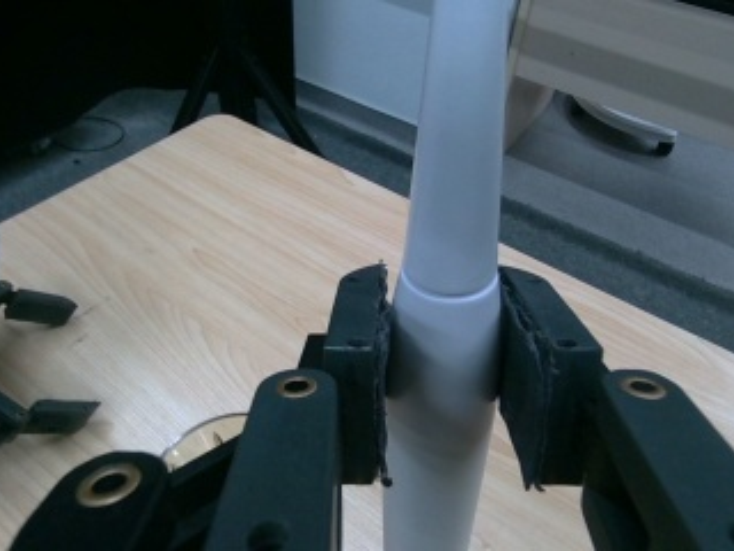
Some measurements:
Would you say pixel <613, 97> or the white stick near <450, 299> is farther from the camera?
pixel <613, 97>

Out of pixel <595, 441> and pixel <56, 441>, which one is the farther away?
pixel <56, 441>

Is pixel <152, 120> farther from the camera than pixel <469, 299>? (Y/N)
Y

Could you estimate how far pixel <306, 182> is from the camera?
52.5 cm

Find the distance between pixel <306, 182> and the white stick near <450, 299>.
45.9 cm

